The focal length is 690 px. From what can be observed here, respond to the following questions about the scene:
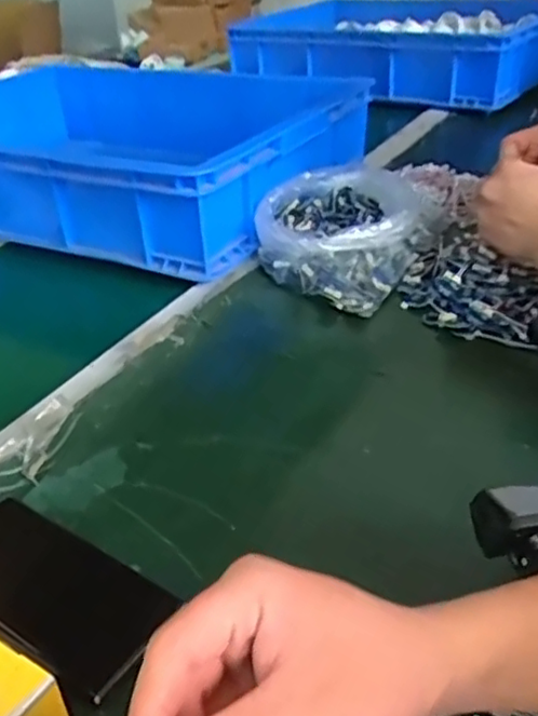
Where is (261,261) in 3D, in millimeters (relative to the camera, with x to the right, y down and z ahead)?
(-8, -102, 748)

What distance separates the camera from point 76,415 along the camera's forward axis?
1.717ft

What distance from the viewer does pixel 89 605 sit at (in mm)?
539

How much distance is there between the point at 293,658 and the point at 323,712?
0.78 inches

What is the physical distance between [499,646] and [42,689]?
18.2cm

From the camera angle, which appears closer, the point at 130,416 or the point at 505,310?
the point at 130,416

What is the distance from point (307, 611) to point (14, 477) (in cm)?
29.9

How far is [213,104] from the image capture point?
1.096m

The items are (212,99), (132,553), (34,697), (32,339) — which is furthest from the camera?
(212,99)

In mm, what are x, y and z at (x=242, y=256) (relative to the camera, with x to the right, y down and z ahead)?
(-29, -109, 756)

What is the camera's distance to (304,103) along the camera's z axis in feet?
3.339

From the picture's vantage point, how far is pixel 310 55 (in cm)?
135.9

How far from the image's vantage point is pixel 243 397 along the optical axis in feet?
1.843

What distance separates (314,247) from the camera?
0.695 meters

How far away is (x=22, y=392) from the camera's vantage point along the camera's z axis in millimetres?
1040

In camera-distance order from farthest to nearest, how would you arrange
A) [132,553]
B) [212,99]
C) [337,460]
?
[212,99] → [337,460] → [132,553]

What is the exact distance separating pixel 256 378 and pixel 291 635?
36.6 centimetres

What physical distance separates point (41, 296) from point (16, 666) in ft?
2.312

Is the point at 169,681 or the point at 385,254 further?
the point at 385,254

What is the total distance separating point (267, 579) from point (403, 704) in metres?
0.065

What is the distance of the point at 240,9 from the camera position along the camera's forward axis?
2.135 meters

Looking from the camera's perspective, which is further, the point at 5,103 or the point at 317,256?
the point at 5,103

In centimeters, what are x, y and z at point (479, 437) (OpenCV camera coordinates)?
(15.8, 6.1, 52.2)
